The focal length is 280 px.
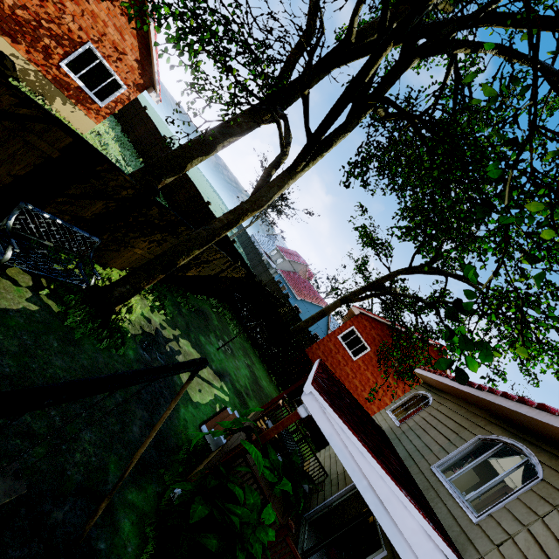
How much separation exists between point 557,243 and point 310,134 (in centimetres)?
492

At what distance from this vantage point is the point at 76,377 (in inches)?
184

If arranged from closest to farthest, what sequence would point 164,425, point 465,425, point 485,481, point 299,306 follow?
1. point 164,425
2. point 465,425
3. point 485,481
4. point 299,306

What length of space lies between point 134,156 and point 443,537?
23.0 metres

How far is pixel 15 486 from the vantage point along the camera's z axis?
257 centimetres

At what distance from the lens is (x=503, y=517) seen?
429 cm

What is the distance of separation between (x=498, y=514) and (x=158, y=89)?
1720 cm

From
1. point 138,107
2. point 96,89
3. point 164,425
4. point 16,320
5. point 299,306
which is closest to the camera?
point 16,320

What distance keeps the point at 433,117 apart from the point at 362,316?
48.6 feet

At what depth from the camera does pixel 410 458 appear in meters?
7.22

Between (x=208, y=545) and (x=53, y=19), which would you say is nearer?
(x=208, y=545)

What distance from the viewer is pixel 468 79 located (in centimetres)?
266

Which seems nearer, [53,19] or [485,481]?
[485,481]

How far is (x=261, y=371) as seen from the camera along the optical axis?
14625 mm

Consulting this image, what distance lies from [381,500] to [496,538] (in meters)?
1.63

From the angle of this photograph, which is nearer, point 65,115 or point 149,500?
point 149,500

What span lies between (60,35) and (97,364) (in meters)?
11.7

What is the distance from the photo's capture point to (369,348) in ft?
65.0

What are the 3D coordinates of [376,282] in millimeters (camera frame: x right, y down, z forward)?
(6158, 193, 17672)

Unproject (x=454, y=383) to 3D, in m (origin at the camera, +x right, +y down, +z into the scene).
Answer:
(5.25, 3.13, 8.38)

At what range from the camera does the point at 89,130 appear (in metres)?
13.8

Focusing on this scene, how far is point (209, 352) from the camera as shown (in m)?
10.2

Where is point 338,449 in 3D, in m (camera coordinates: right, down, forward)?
(0.97, 2.80, 4.60)
